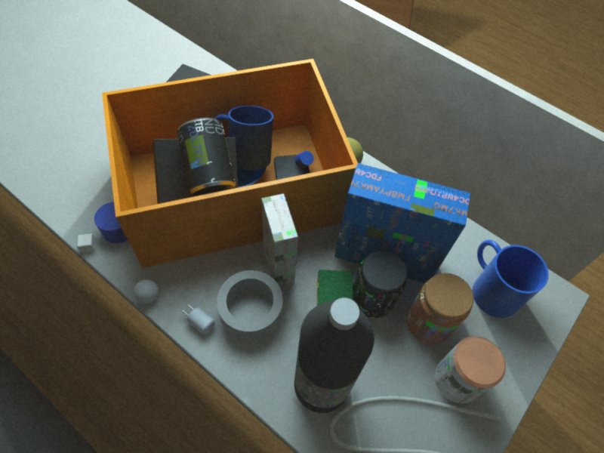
Operator: how far the mug located at (251, 136) from the ball located at (146, 291)
Robot: 12.6 inches
Operator: How far is the charger located at (200, 320) from me, looking through this camera?
Robot: 31.6 inches
Operator: What's the range from the camera to the ball located at (146, 291)?
Robot: 32.0 inches
Operator: distance camera the can located at (469, 370)
Robot: 27.4 inches
Operator: The mug located at (251, 136) — depth?
Robot: 34.7 inches
